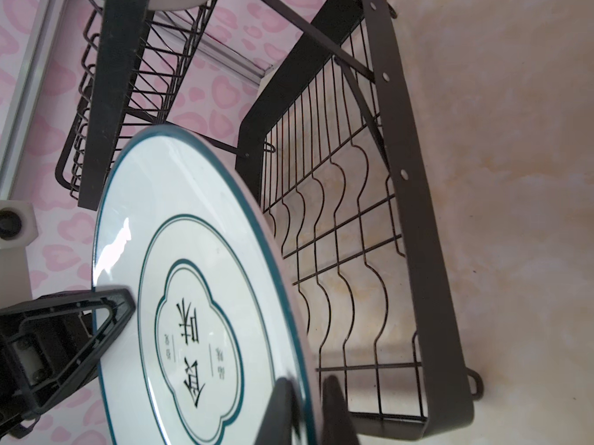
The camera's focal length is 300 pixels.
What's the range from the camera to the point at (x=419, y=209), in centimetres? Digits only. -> 20.8
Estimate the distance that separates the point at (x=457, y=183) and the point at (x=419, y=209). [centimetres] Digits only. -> 5.6
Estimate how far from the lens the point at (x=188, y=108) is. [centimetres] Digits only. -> 70.2
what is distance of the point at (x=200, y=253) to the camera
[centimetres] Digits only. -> 13.3
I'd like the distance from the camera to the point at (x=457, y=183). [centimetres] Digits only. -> 23.7
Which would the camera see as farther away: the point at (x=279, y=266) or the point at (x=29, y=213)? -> point at (x=29, y=213)
